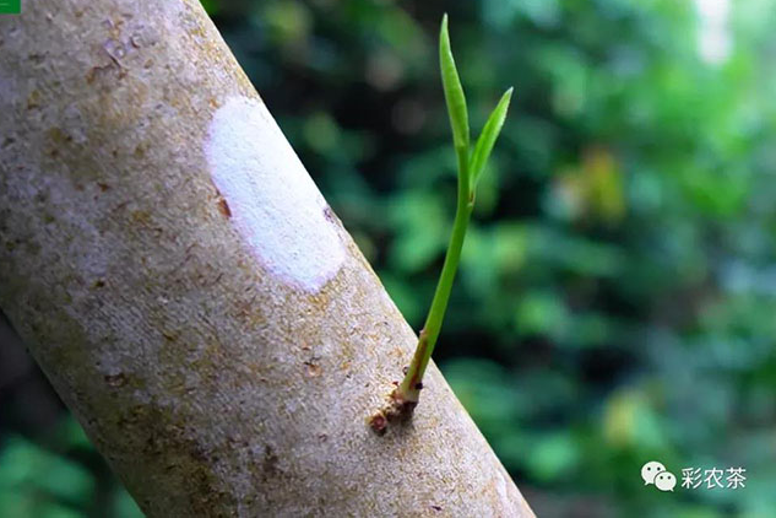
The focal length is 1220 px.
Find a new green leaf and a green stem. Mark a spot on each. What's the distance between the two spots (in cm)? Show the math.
New green leaf: at (452, 90), depth ~ 21.7 cm
Green stem: at (444, 286), depth ~ 21.8 cm
Offset in the image plane ~ 3.5 cm
Depth offset = 21.8 - 21.7 = 0.1 cm
Total distance = sqrt(offset in the image plane**2 + depth offset**2) = sqrt(3.5**2 + 0.1**2) = 3.5 cm
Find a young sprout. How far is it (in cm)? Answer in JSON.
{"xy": [457, 235], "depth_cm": 21.4}
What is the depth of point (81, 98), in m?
0.213
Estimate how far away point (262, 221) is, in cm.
22.4
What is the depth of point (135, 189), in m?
0.214
